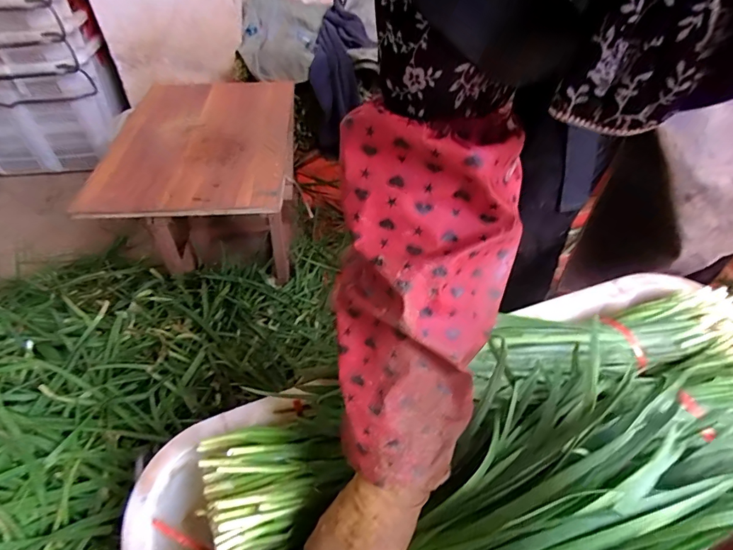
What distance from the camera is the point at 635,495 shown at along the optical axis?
1.035 ft

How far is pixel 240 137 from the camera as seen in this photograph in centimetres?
90.5

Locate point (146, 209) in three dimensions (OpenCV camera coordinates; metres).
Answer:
(-0.390, -0.115, 0.733)

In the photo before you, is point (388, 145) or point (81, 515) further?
point (81, 515)

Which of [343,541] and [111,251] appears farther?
[111,251]

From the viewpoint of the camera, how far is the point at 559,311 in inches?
20.62

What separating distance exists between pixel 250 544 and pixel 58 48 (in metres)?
1.198

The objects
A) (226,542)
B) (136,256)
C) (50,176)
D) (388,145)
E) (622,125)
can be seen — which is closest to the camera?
(622,125)

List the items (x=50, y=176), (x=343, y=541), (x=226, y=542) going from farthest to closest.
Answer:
(x=50, y=176)
(x=226, y=542)
(x=343, y=541)

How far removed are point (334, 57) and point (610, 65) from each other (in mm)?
1062

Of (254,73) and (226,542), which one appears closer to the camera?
(226,542)

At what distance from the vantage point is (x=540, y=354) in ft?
1.446

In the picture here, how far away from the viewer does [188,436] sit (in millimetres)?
410

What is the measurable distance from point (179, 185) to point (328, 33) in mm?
647

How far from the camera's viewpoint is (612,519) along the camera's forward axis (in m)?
0.309

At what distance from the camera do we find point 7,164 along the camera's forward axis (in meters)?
1.164

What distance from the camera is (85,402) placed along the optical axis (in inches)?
21.27

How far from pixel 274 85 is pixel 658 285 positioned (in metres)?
0.927

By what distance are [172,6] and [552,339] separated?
1.230 m

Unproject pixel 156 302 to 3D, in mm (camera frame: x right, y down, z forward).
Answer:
(-395, 51, 780)

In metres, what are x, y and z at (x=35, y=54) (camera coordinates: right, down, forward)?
(-0.796, -0.528, 0.981)

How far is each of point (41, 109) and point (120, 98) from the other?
0.231 m

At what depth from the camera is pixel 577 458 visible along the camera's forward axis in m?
0.343
